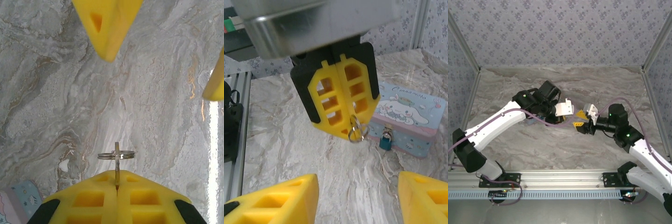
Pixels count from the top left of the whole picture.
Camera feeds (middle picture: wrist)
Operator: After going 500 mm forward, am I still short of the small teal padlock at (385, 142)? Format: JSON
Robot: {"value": false}
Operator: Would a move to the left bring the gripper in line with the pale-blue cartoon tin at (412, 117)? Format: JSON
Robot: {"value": false}
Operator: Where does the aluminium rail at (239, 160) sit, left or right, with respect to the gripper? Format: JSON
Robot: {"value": "left"}
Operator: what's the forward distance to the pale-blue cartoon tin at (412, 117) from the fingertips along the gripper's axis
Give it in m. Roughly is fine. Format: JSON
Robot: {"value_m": 0.26}
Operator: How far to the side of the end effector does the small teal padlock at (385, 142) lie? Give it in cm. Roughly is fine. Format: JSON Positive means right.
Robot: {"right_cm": 6}
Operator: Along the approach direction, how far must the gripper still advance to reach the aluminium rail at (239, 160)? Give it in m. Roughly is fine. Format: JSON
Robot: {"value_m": 0.24}
